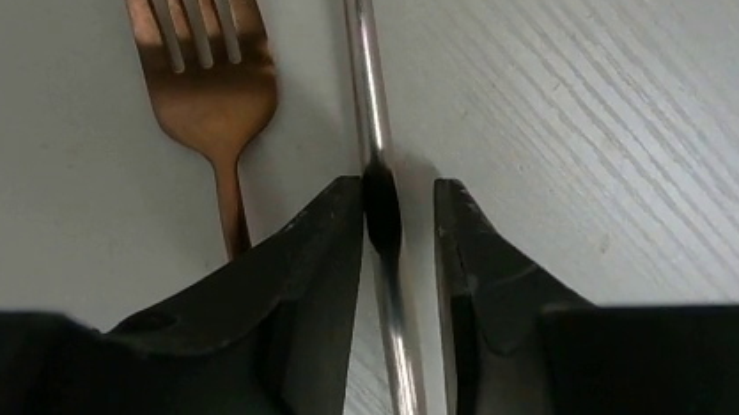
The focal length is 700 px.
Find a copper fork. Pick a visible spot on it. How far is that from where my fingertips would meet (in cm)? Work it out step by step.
Where the fingertips would meet: pixel (407, 190), depth ≈ 14.9 cm
Copper fork: pixel (211, 96), depth ≈ 14.1 cm
Forward = object depth - fingertip depth = 14.1 - 14.9 = -0.8 cm
Right of the fingertips ≈ -3.9 cm
Down from the fingertips ≈ -2.0 cm
Total distance = √(forward² + right² + down²) = √((-0.8)² + (-3.9)² + (-2.0)²) = 4.5 cm
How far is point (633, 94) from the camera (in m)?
0.15
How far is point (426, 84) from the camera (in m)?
0.15
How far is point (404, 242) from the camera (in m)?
0.15
